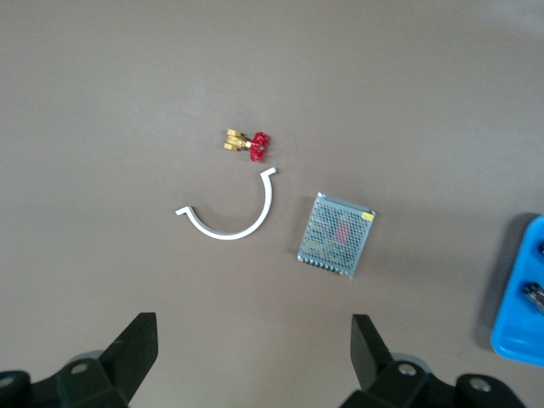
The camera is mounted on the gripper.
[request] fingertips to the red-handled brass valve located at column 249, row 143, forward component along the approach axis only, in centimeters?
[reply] 42.2cm
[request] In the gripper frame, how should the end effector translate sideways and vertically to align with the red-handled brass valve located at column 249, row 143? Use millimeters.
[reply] Left: 34mm, up: 138mm
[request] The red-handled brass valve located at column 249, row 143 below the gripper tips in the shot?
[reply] No
